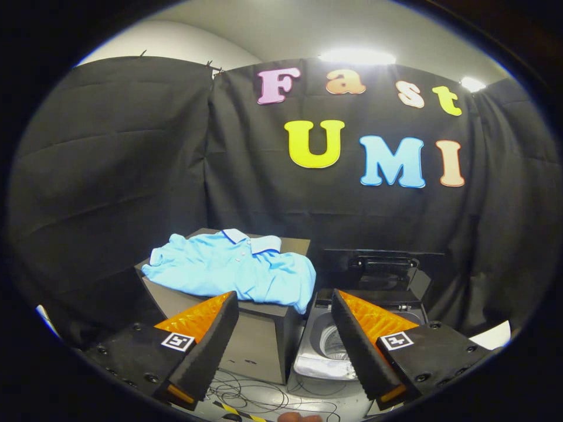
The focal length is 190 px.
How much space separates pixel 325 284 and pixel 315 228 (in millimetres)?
557

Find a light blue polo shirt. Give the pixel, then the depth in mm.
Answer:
(234, 271), 338 mm

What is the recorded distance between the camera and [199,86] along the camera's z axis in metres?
0.869

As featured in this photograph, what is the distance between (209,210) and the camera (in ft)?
3.464

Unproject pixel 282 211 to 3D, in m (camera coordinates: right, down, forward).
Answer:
(0.008, 0.002, 1.063)

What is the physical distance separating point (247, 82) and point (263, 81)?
0.331 feet

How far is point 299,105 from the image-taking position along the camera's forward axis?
0.940 m

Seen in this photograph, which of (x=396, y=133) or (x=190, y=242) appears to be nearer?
(x=190, y=242)

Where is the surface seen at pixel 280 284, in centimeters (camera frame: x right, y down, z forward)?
(-0.3, 14.6, 31.1)

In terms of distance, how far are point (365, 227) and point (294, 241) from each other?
1.939ft

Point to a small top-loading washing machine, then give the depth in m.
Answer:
(326, 346), 0.425 m

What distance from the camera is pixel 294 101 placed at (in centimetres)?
94.0

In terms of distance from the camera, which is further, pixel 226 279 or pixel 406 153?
pixel 406 153

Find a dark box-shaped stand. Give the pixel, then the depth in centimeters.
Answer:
(254, 337), 30.1 centimeters

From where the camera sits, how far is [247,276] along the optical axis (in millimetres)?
324

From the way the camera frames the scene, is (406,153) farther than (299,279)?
Yes

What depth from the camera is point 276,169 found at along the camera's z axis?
1029 mm

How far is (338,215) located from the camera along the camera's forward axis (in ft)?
3.260

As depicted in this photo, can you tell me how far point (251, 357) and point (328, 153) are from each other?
1054 mm

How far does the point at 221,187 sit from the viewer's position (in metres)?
1.033
